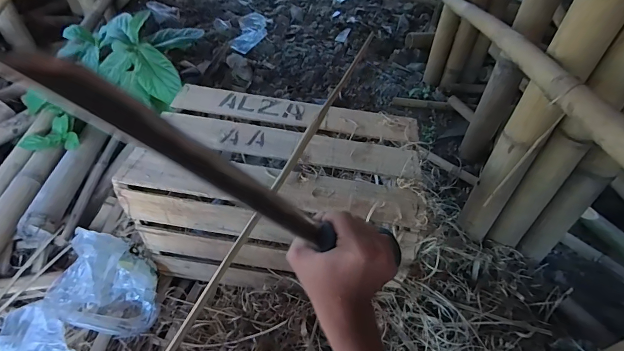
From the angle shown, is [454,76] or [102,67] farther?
[454,76]

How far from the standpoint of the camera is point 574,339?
0.77 metres

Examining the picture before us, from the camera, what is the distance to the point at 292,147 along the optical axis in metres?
0.72

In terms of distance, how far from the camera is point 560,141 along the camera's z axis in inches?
27.64

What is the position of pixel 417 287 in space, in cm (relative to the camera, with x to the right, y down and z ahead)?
(24.1, 25.6, 76.1)

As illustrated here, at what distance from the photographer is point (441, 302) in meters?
0.71

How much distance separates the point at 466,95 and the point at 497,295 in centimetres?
102.9

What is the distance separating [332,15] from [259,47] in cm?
63.0

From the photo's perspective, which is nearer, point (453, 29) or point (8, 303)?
point (8, 303)

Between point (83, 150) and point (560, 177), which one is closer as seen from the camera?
point (560, 177)

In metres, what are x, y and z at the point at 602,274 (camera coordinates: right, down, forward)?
(0.828, 0.282, 0.952)

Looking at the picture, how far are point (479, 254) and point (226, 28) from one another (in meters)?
1.66

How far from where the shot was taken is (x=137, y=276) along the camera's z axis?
75.7 centimetres

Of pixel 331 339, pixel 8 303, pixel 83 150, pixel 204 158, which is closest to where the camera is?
pixel 204 158

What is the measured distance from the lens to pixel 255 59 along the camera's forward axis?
5.500ft

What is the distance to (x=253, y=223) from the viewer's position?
0.30 metres

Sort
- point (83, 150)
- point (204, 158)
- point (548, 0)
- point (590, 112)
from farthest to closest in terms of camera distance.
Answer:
point (83, 150) → point (548, 0) → point (590, 112) → point (204, 158)

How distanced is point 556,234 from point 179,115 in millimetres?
998

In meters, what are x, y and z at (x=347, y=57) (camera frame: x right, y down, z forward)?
(0.183, -0.610, 1.723)

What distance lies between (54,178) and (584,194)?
134.6 centimetres

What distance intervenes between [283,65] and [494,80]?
3.126 ft

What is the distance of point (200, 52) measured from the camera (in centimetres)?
170.2

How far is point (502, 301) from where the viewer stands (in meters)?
0.79
